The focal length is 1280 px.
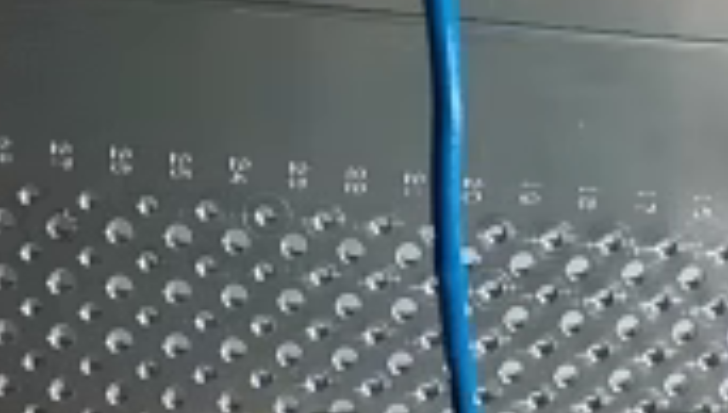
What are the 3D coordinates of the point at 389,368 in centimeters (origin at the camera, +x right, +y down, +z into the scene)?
(0.9, 5.8, 45.7)

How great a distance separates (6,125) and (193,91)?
6.4 centimetres

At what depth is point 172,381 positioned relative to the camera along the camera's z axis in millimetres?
464

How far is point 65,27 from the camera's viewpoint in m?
0.440

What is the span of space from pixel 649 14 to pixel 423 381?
149 mm

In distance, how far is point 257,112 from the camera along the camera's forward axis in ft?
1.446

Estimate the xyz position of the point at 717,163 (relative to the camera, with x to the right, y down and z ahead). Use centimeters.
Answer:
(12.0, -1.5, 43.1)

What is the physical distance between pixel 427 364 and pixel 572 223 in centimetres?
7.2

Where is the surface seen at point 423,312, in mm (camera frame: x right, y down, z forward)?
(21, 37, 451)

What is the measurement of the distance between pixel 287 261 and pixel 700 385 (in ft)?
0.505

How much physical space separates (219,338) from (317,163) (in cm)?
7.3

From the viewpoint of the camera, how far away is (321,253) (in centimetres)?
44.9

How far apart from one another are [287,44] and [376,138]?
1.66 inches

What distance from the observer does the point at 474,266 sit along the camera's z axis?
44.7 centimetres

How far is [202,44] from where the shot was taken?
437 millimetres

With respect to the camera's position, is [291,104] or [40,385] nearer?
[291,104]

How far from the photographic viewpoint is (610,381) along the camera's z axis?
45.1 cm

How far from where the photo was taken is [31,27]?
0.440 meters

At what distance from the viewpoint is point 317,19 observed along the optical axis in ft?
1.418
